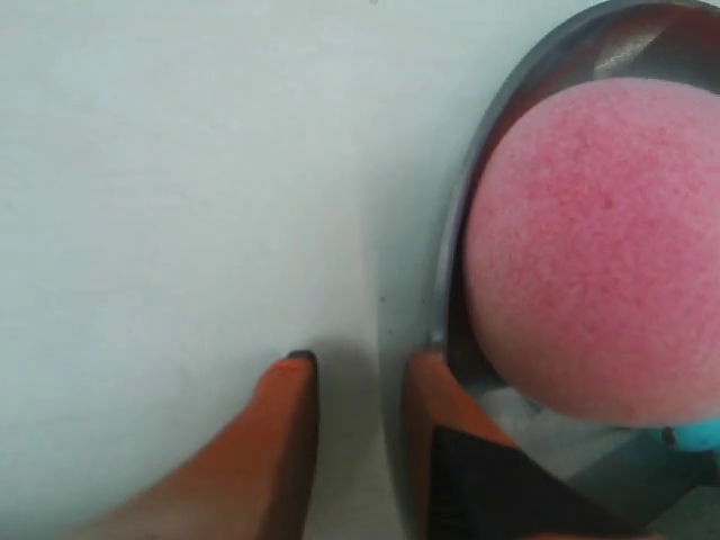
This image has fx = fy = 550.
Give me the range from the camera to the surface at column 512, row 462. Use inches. 3.0
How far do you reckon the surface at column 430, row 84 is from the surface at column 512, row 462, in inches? 4.6
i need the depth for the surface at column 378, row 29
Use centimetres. 16.0
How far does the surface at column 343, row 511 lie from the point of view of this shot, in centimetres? 12.5
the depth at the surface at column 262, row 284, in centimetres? 13.1
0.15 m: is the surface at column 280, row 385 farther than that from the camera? Nope.
